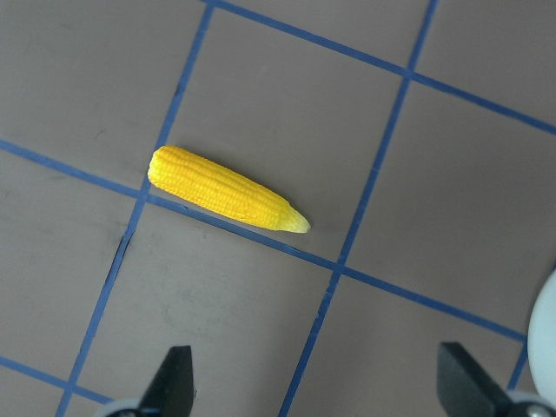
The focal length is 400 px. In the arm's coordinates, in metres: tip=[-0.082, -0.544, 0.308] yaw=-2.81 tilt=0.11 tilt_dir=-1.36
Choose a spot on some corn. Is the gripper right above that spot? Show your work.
Corn: pixel (178, 171)
Where the gripper would land: (287, 260)
Error right in the picture ≈ -0.114 m
Error up in the picture ≈ 0.099 m
Picture right, in the arm's axes = (cos(yaw), sin(yaw)) = (cos(-2.81), sin(-2.81)) = (-0.946, -0.326)
Picture up, in the arm's axes = (-sin(yaw), cos(yaw)) = (0.326, -0.946)
Move = error right × picture right + error up × picture up = -0.114 × (-0.946, -0.326) + 0.099 × (0.326, -0.946) = (0.140, -0.056) m
Goal = tip + move = (-0.082, -0.544) + (0.140, -0.056) = (0.058, -0.600) m
Length of the move = √(0.140² + (-0.056)²) = 0.151 m
Lined up (within 0.02 m)? 0.151 ≥ 0.02, so no
